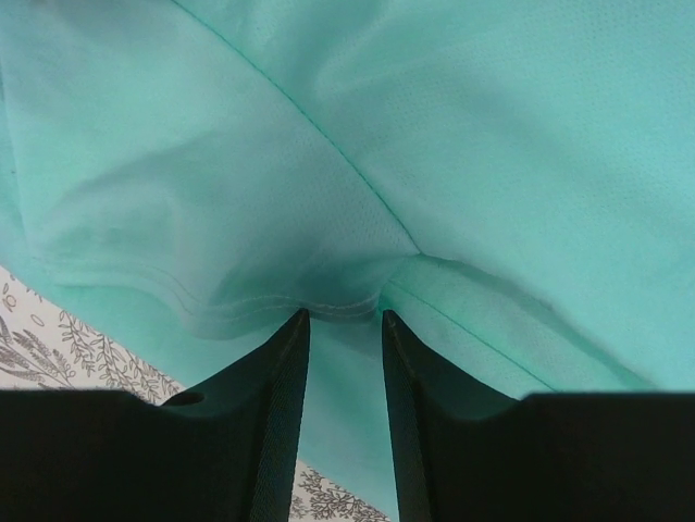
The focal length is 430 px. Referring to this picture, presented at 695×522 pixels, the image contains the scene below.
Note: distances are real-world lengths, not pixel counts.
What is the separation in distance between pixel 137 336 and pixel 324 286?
9.6 cm

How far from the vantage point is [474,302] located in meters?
0.156

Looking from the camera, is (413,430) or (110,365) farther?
(110,365)

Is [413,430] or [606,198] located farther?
[606,198]

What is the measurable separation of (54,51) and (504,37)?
156 millimetres

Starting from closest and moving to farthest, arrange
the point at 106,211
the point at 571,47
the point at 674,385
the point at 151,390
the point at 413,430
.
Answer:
the point at 413,430 < the point at 571,47 < the point at 674,385 < the point at 106,211 < the point at 151,390

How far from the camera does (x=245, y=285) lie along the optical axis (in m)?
0.163

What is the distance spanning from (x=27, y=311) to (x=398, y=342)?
0.202 metres

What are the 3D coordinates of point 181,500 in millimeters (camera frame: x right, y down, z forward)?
(-18, 26, 45)

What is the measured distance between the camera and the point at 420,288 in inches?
6.20

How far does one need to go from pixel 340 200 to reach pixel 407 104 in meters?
0.037

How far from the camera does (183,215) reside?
15.9cm

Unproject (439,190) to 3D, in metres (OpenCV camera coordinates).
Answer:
(0.030, -0.023, 0.141)

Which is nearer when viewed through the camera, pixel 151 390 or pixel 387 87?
pixel 387 87

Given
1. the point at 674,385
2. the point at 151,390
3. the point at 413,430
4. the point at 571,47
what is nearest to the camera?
the point at 413,430

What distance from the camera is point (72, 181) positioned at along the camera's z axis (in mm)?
166

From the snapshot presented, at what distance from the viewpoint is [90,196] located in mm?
165

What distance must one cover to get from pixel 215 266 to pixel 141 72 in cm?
7.3

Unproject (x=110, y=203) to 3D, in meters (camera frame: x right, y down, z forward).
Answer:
(-0.092, -0.022, 0.164)

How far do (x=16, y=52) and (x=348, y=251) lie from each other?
14.2 cm

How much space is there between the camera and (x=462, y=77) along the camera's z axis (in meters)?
0.130

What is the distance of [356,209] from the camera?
14.6 cm

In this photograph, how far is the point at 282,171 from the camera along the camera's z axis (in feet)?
0.488
